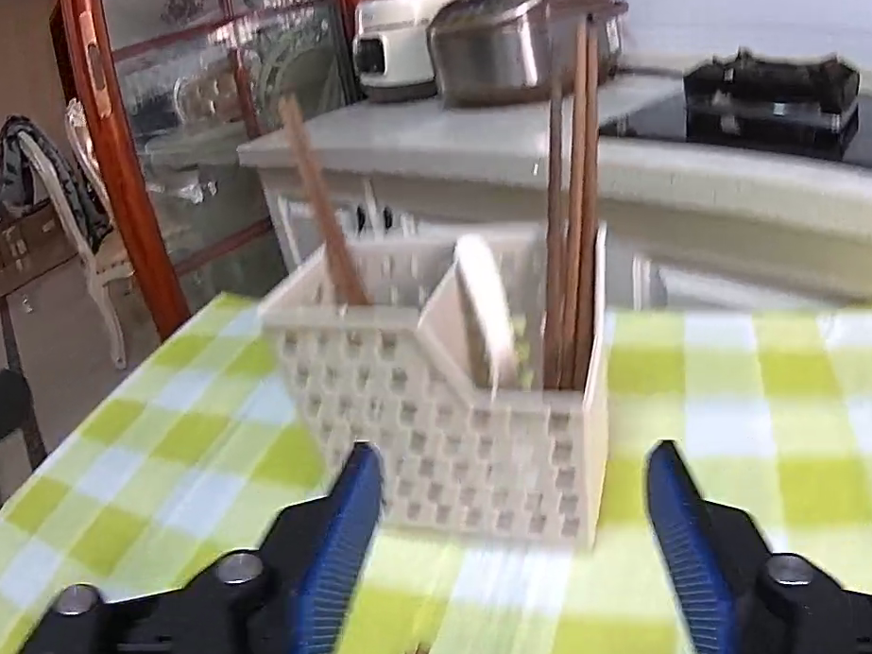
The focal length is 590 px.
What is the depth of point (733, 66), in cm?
67.2
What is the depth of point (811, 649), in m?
0.06
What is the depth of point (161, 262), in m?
1.07
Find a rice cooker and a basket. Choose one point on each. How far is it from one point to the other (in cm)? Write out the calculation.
Rice cooker: at (390, 49), depth ≈ 102.7 cm
Basket: at (510, 463), depth ≈ 25.4 cm
Offset in the image plane ≈ 62.1 cm
Depth offset = 102.7 - 25.4 = 77.3 cm
Straight-line distance = √(offset in the image plane² + depth offset²) = √(62.1² + 77.3²) = 99.2 cm
